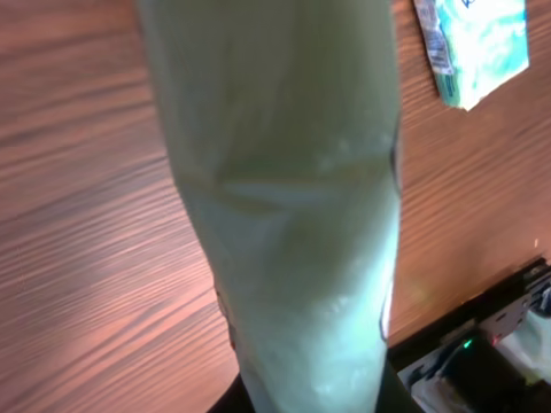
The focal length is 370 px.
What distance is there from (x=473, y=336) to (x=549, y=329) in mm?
942

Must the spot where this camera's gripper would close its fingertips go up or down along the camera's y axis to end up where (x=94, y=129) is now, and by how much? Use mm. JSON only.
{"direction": "up", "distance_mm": 69}

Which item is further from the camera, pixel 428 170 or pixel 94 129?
pixel 428 170

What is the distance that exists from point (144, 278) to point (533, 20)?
301mm

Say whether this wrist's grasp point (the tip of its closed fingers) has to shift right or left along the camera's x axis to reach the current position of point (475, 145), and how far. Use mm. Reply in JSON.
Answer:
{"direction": "right", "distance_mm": 146}

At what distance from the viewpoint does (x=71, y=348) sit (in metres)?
0.237

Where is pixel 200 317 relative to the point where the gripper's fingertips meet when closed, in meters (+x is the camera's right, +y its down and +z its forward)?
(-0.059, 0.042, 0.167)

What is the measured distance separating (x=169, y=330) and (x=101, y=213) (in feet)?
0.332

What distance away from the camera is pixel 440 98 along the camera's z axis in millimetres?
238

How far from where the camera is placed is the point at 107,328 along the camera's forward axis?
239 mm

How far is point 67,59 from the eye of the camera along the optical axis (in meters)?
0.161

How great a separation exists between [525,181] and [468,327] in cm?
15.9

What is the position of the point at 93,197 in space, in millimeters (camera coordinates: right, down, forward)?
(-89, -4, 194)

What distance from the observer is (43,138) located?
0.173 metres

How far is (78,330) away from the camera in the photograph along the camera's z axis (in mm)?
232

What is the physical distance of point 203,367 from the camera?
29.1 centimetres

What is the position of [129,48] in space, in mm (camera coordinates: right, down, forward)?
(-62, -68, 166)

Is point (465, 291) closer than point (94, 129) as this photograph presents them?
No

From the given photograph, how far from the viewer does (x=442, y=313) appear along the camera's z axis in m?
0.388

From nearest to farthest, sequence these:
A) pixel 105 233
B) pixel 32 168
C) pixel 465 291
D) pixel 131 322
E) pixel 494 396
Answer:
pixel 32 168 → pixel 105 233 → pixel 131 322 → pixel 494 396 → pixel 465 291

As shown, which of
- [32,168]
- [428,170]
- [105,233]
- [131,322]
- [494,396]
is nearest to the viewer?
[32,168]

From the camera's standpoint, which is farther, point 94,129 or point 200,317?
point 200,317

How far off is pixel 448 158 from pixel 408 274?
11.3cm

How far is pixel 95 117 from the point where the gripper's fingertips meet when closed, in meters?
0.141

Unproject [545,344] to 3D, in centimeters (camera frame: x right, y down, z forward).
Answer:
(84.7, 43.5, 108.1)

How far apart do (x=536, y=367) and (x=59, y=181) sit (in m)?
1.487

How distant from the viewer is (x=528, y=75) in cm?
25.5
